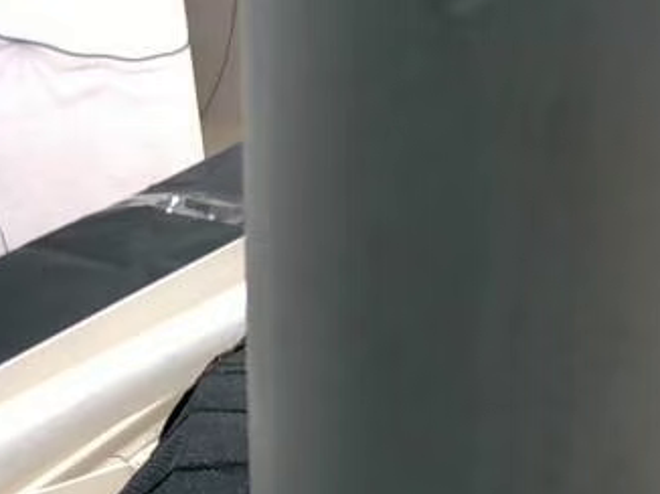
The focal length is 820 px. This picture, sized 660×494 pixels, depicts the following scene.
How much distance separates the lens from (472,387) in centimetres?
6.1

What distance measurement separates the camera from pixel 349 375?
64 millimetres

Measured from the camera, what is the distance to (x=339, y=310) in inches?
2.49

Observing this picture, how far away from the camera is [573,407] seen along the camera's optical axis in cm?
6.0

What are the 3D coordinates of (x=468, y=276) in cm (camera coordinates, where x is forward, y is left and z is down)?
(6.0, -1.0, 0.2)

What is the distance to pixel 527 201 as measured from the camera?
58mm

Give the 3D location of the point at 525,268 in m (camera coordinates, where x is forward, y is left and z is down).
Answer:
(0.059, -0.014, 0.002)

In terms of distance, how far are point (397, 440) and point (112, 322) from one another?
0.367 m

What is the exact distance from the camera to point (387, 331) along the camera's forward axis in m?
0.062

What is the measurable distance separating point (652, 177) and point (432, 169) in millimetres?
16

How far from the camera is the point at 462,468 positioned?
2.45 inches

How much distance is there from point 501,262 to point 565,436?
0.014m

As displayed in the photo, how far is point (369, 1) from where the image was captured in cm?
5.9

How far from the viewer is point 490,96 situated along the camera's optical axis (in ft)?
0.189

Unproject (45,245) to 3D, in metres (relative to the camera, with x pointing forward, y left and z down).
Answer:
(0.653, 0.222, 0.000)

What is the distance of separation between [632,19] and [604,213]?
0.044 feet
